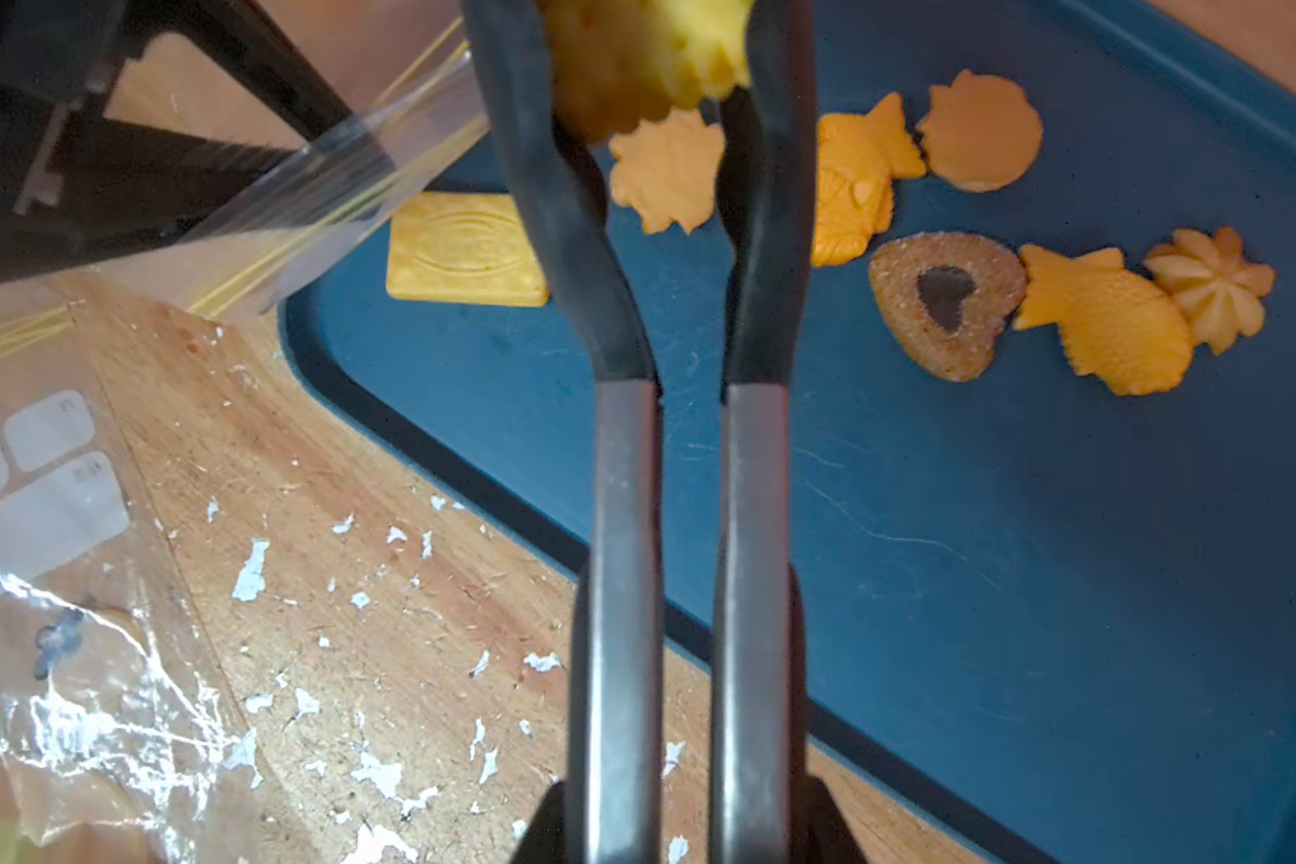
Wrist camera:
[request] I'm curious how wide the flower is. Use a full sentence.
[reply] Measured across, the flower comes to 1.1 inches.
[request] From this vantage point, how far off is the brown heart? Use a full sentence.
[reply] Relative to the camera, the brown heart sits at a depth of 10.0 inches.
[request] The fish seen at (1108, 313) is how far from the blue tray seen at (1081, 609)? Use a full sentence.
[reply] The distance separating the blue tray and the fish is roughly 3.7 inches.
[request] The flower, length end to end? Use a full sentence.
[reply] The maximum extent of the flower is roughly 1.7 inches.
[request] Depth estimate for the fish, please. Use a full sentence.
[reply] Relative to the camera, the fish sits at a depth of 9.8 inches.
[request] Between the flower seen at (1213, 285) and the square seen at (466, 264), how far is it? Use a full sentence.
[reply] The actual distance between the square and the flower is close to 10.1 inches.
